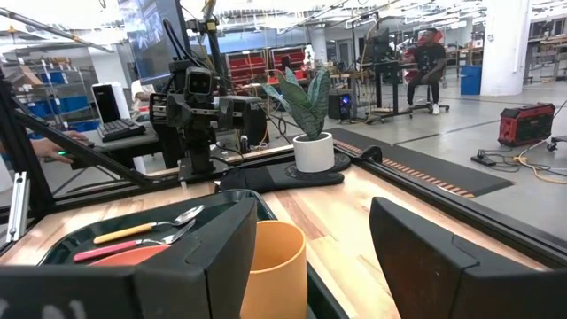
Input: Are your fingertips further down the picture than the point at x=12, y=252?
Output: No.
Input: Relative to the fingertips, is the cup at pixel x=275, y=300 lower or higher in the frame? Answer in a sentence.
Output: The cup at pixel x=275, y=300 is lower in the frame.
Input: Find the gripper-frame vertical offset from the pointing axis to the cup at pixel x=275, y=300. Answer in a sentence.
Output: Nudge it 5.4 inches down.
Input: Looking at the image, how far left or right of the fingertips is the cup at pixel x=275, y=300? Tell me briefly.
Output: For the cup at pixel x=275, y=300: 0.8 inches to the left.
